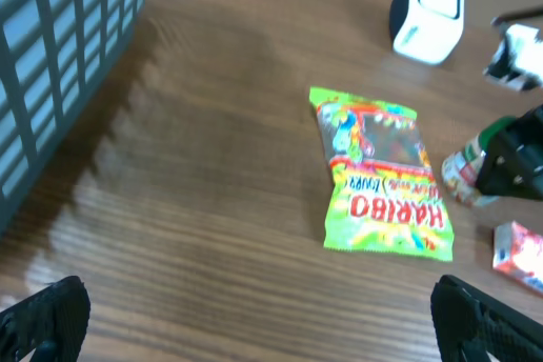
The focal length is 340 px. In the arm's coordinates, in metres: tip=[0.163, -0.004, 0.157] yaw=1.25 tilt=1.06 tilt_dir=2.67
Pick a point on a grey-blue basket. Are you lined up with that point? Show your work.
Grey-blue basket: at (27, 40)
Where the gripper would land if it went straight down: (193, 355)
Gap right in the picture ~ -0.113 m
Gap up in the picture ~ 0.126 m
Picture right, in the arm's axes = (cos(yaw), sin(yaw)) = (cos(1.25), sin(1.25)) = (0.315, 0.949)
Picture up, in the arm's axes = (-sin(yaw), cos(yaw)) = (-0.949, 0.315)
Move = gap right * picture right + gap up * picture up = -0.113 * (0.315, 0.949) + 0.126 * (-0.949, 0.315) = (-0.155, -0.068) m
New position = tip + move = (0.163, -0.004) + (-0.155, -0.068) = (0.008, -0.072) m
Length of the move = sqrt((-0.155)**2 + (-0.068)**2) = 0.169 m
Lined up (within 0.02 m)? 0.169 >= 0.02, so no
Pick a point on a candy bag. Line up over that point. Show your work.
Candy bag: at (387, 214)
Where the gripper would land if it went straight down: (193, 355)
Gap right in the picture ~ 0.161 m
Gap up in the picture ~ 0.120 m
Picture right, in the arm's axes = (cos(yaw), sin(yaw)) = (cos(1.25), sin(1.25)) = (0.315, 0.949)
Picture up, in the arm's axes = (-sin(yaw), cos(yaw)) = (-0.949, 0.315)
Move = gap right * picture right + gap up * picture up = 0.161 * (0.315, 0.949) + 0.120 * (-0.949, 0.315) = (-0.063, 0.191) m
New position = tip + move = (0.163, -0.004) + (-0.063, 0.191) = (0.100, 0.187) m
Length of the move = sqrt((-0.063)**2 + 0.191**2) = 0.201 m
Lined up to begin with (within 0.02 m)? 0.201 >= 0.02, so no
